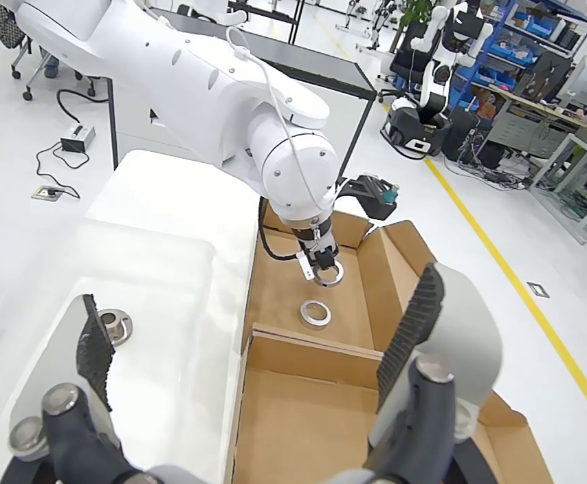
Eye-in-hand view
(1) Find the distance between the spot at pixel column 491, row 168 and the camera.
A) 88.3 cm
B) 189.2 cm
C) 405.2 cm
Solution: C
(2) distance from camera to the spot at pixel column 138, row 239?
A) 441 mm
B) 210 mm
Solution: A
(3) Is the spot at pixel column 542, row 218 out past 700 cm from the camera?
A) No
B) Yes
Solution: A
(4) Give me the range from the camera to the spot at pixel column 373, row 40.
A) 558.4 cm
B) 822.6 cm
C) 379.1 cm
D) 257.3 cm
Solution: A
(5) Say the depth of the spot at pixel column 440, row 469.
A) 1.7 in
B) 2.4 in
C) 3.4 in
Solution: B
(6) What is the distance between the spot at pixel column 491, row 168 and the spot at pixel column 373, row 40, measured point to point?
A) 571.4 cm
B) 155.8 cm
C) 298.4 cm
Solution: C
